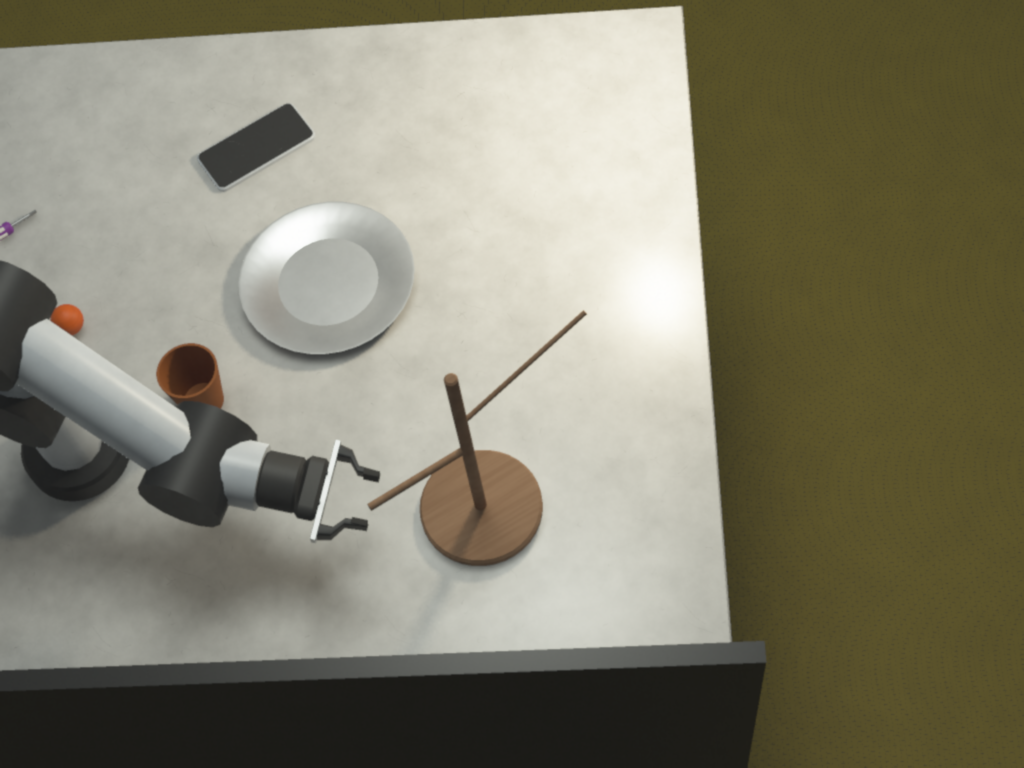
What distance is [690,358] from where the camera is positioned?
1996mm

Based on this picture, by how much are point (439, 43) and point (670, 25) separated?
307mm

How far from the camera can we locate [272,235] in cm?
210.5

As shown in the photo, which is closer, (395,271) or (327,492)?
(327,492)

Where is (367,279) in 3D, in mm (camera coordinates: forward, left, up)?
(2077, 178, 129)

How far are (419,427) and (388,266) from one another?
222 mm

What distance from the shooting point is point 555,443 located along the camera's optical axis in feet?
6.425

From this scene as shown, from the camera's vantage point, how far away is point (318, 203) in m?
2.119

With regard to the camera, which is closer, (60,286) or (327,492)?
(327,492)

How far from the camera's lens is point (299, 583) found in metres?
1.903

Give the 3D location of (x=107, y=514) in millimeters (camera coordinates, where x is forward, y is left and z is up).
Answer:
(1961, 471, -152)

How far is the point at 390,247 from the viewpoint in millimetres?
2086

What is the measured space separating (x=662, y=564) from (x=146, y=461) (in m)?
0.576

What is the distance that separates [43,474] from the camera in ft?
6.405

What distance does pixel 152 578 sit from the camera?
1.919 m

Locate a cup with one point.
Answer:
[190,375]

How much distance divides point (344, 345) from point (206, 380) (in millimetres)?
171

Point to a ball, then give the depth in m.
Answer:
(68, 318), 2.046 m

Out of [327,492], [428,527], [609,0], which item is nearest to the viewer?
[327,492]
